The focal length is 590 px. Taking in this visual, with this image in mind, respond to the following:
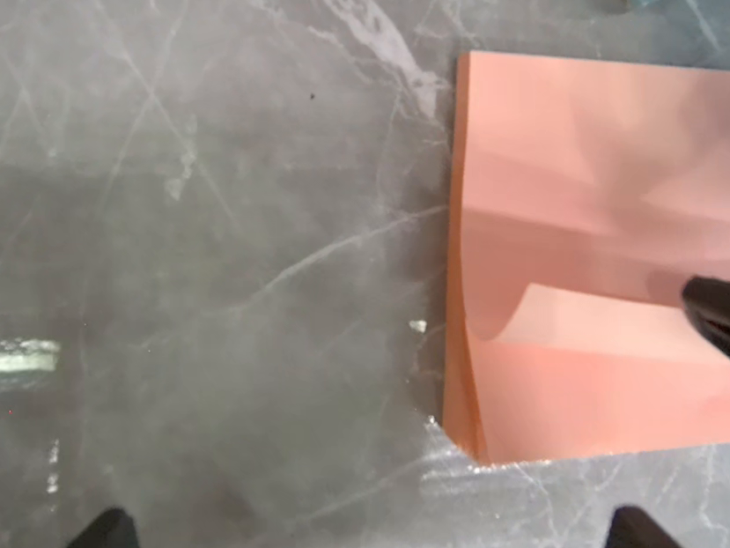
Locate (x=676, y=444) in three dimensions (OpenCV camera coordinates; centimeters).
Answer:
(6.6, 3.3, 12.9)

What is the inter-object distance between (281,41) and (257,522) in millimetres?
91

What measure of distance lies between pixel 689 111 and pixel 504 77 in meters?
0.05

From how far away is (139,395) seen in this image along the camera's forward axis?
11.8 cm

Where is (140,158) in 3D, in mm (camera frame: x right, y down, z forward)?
(-42, -21, 111)

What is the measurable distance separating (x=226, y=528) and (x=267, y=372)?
31mm

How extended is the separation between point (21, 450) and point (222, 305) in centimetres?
4.4

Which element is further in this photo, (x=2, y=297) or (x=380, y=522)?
(x=380, y=522)

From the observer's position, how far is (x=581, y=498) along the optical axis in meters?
0.14

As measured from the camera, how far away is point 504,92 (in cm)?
12.2

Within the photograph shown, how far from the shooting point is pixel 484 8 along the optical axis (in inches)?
4.73

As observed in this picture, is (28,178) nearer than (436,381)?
Yes

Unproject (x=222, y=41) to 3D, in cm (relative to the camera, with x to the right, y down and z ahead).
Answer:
(-2.7, -4.2, 11.0)

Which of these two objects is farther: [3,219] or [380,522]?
[380,522]

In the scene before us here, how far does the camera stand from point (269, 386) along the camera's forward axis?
0.12m

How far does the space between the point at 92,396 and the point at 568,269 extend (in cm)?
9.9

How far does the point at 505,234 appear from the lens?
125mm

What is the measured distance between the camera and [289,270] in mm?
120

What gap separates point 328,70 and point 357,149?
16mm

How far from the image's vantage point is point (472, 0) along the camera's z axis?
11.9cm

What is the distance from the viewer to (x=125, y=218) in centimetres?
11.2
